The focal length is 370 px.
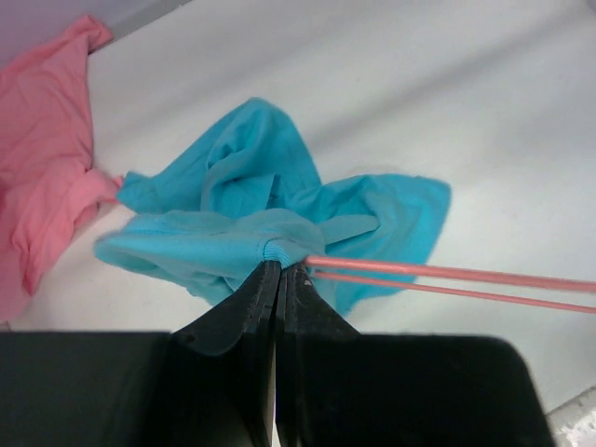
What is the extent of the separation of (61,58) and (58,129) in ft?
0.328

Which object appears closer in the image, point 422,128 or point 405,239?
point 405,239

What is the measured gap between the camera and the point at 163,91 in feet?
1.610

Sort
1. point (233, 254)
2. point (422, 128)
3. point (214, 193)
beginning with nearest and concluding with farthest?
point (233, 254)
point (214, 193)
point (422, 128)

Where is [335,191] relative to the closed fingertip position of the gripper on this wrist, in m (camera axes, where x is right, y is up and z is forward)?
(0.058, 0.064, 0.310)

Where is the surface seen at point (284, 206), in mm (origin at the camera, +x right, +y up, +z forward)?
(-12, 29, 457)

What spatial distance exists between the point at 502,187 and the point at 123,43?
1.789 ft

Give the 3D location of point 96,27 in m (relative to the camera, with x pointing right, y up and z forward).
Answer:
(-0.274, 0.279, 0.498)

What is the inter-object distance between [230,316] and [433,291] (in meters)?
0.412

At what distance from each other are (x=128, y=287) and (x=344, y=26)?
1.476 feet

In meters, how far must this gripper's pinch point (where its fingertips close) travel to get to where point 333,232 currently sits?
0.251

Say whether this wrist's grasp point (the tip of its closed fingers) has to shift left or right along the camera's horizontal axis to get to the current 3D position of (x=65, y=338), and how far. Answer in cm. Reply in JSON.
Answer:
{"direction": "left", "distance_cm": 1.6}

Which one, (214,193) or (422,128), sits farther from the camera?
(422,128)

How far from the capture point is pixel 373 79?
48.3 cm

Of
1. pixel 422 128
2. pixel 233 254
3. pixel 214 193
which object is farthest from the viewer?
pixel 422 128

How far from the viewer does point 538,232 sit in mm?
456

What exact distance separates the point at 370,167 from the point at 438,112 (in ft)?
0.384

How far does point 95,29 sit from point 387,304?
21.38 inches

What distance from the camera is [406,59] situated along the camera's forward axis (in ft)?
1.590

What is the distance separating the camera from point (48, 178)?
18.19 inches

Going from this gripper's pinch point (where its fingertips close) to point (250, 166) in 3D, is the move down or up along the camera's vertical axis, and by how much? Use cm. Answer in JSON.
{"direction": "up", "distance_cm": 9.5}

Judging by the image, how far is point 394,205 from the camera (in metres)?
0.430

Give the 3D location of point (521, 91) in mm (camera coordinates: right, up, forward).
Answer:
(300, 181, 474)

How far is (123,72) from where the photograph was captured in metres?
0.495

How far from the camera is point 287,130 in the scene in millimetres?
475

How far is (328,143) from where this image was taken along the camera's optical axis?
47.6 centimetres

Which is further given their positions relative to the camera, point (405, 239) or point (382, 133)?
point (382, 133)
